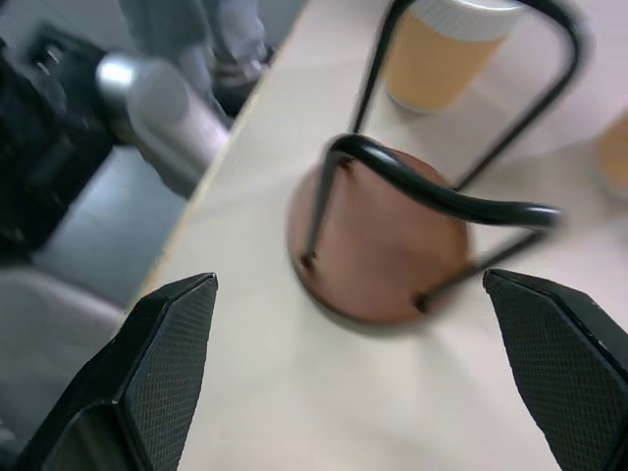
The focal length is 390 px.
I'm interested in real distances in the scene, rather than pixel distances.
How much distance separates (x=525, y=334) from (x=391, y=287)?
0.394 feet

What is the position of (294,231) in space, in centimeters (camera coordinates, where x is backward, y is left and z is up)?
(-21.1, 0.8, 0.3)

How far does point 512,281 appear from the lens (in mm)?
90

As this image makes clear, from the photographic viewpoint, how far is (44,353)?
318 millimetres

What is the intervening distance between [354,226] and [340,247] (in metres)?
0.015

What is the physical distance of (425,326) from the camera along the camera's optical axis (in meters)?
0.207

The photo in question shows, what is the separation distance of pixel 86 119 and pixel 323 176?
0.306 metres

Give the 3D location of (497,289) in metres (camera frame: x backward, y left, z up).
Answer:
(-0.095, -0.047, -0.013)

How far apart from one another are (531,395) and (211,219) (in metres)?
0.173

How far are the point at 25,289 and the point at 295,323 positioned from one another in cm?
25.4

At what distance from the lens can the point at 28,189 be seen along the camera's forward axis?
11.83 inches

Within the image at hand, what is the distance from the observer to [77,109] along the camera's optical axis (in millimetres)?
330

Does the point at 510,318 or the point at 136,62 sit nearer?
the point at 510,318

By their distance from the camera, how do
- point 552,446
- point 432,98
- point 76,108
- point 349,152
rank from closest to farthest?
1. point 552,446
2. point 349,152
3. point 432,98
4. point 76,108

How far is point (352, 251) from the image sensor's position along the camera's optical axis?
0.687 ft

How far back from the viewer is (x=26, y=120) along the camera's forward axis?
289 millimetres

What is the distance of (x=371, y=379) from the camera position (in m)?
0.195

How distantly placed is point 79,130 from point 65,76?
5.3 centimetres

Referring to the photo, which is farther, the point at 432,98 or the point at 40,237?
the point at 40,237

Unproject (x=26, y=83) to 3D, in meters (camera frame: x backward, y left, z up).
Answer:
(-0.292, 0.217, 0.117)

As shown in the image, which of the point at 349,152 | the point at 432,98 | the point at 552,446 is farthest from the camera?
the point at 432,98

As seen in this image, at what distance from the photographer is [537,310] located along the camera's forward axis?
8.0 cm

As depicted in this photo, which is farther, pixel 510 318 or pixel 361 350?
pixel 361 350
